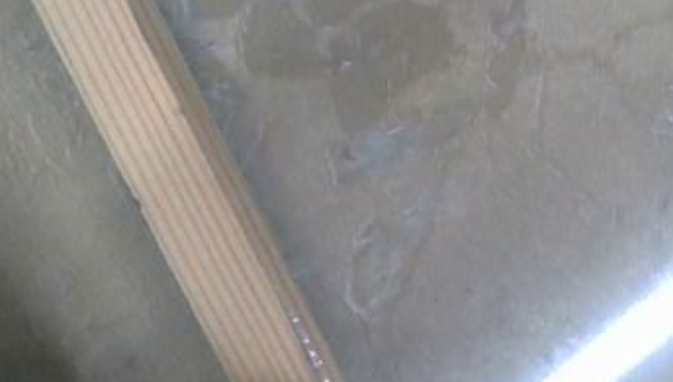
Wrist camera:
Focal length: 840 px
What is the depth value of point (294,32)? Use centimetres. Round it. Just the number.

17

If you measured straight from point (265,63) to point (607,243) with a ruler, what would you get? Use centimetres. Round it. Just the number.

8

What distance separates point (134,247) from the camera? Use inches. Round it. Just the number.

6

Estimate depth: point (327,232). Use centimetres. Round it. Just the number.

17

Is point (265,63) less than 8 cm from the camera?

no

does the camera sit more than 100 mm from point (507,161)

yes

